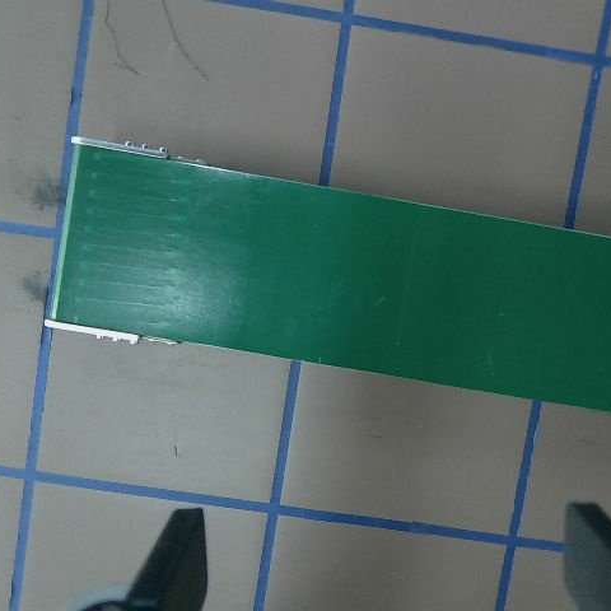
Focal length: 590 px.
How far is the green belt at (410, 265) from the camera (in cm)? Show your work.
Actual size: about 14.7 cm
Edges: (392, 375), (420, 205)
Size in pixels = sqrt((420 - 392)^2 + (375 - 205)^2) = 172 px
Depth = focal length * actual size / size in pixels = 590 * 14.7 / 172 = 50.4 cm
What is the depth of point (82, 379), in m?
0.57
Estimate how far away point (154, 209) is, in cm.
49.7
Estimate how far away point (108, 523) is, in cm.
58.4
